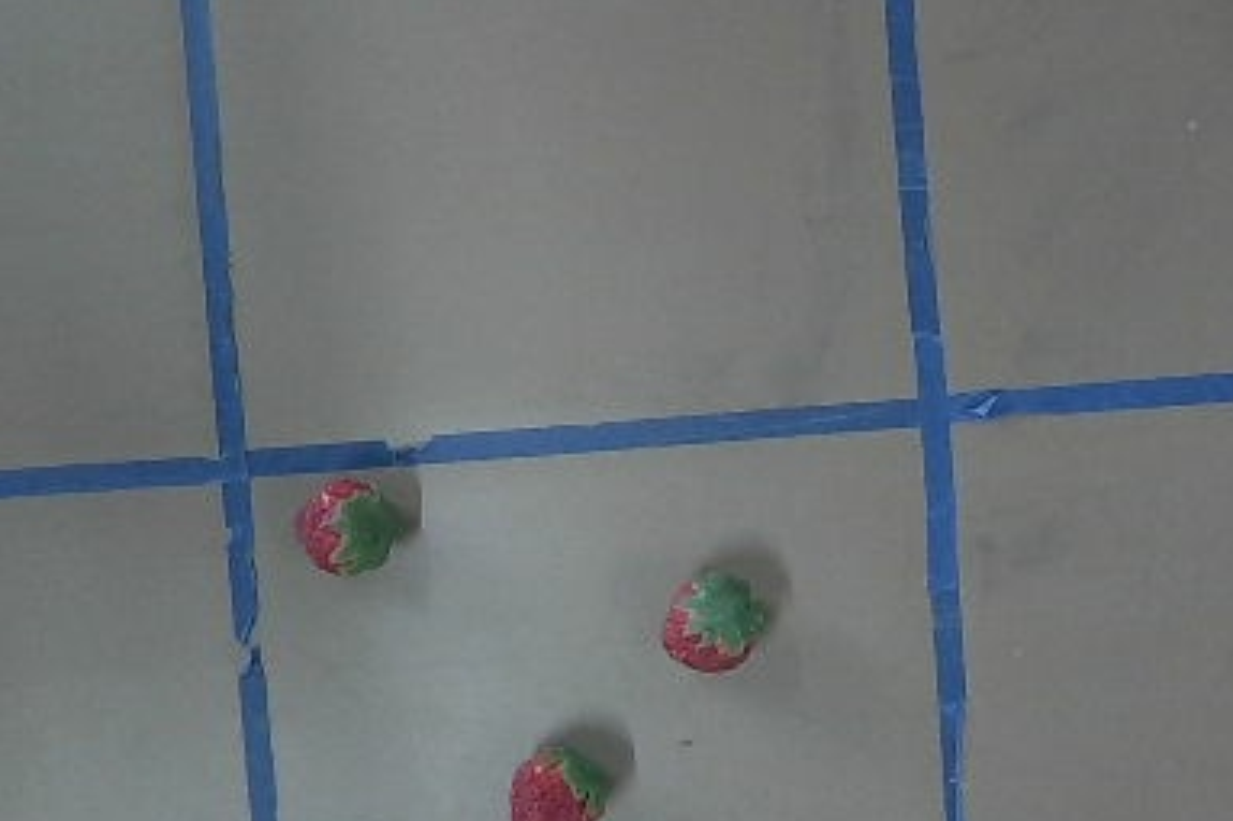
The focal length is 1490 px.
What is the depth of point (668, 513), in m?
0.518
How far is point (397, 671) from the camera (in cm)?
52.4
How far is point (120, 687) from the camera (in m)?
0.526
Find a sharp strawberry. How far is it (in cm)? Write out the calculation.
Pixel: (349, 529)
Edge pixels: (315, 495), (381, 561)
Size in pixels = √((381 − 315)² + (561 − 495)²) = 93 px
Real size ≈ 3.2 cm
Distance = focal length × real size ÷ size in pixels = 1490 × 3.2 ÷ 93 = 51.3 cm
